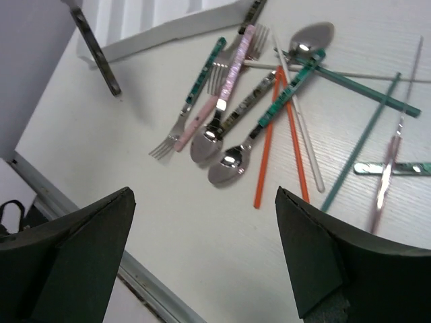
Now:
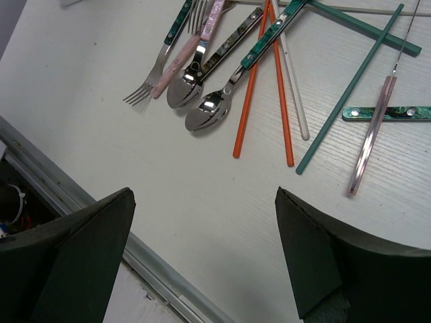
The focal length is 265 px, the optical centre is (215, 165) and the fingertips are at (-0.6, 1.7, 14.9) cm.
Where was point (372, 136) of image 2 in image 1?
[383, 189]
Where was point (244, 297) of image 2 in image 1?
out of view
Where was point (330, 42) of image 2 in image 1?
[338, 103]
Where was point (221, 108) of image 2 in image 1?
[241, 163]
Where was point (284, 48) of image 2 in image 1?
[296, 109]
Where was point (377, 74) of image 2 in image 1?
[383, 132]
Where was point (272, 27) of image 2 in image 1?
[284, 90]
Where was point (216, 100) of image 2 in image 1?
[236, 155]
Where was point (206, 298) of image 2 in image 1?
out of view
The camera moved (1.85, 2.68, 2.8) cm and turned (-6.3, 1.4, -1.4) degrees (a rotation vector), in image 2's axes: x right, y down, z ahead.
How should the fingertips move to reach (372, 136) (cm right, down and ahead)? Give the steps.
Same point in image 1: (383, 189)
Lens distortion: small
With the camera's turn undone = (383, 189) rotated by (6.3, -1.4, 1.4) degrees = (373, 164)
Disparity in y = 164 - 136 = 28 px
Pixels from centre = 164 - 165 = -1 px
Depth = (focal length * move down - pixels from centre * move ahead) / disparity = (265 * 2.68 - (-1) * 2.8) / 28 = (710.2 - (-2.8)) / 28 = 713 / 28 = 25.5 cm
Right of the camera ≈ 15.3 cm
Down from the camera ≈ -2.8 cm
Offset = (right, down, depth) - fingertips = (15.3, -2.8, 25.5) - (-0.6, 1.7, 14.9) = (15.9, -4.5, 10.6) cm
Is that point where the fingertips would close? no
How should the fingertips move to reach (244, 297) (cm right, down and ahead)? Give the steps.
Same point in image 1: out of view, so can't triangulate
Depth by eye ≈ 28.6 cm
Right of the camera ≈ 3.2 cm
Down from the camera ≈ 14.4 cm
Offset = (right, down, depth) - fingertips = (3.2, 14.4, 28.6) - (-0.6, 1.7, 14.9) = (3.8, 12.7, 13.7) cm
Is that point where the fingertips would close? no
